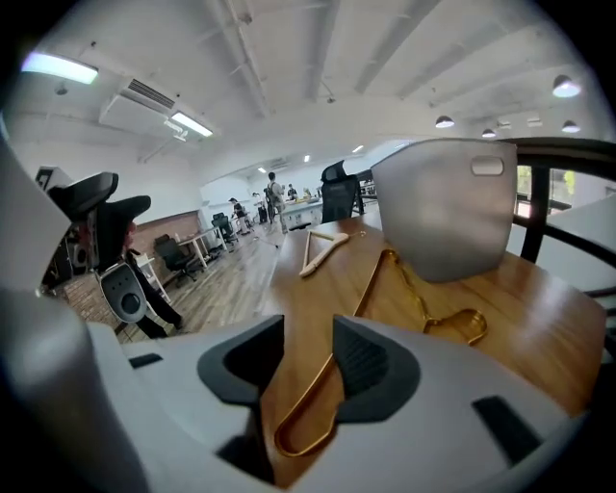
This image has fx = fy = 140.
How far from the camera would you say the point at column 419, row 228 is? Depth: 0.2 m.
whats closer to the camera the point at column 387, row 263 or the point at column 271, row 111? The point at column 387, row 263, by the look of it.
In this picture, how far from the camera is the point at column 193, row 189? It's 3.7 m away.
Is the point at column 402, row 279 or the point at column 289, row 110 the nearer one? I'd say the point at column 402, row 279.
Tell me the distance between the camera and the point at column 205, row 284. Roughly 2.2 m.
